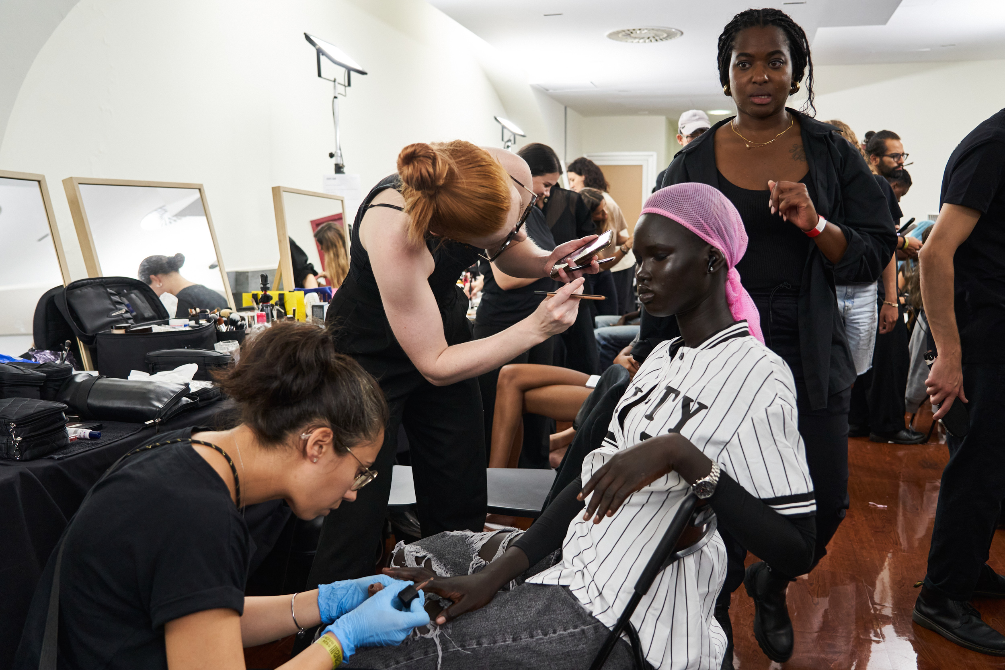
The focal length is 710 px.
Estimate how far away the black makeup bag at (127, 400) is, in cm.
183.9
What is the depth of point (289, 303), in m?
3.473
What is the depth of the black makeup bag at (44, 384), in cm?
186.8
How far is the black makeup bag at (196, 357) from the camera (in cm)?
229.3
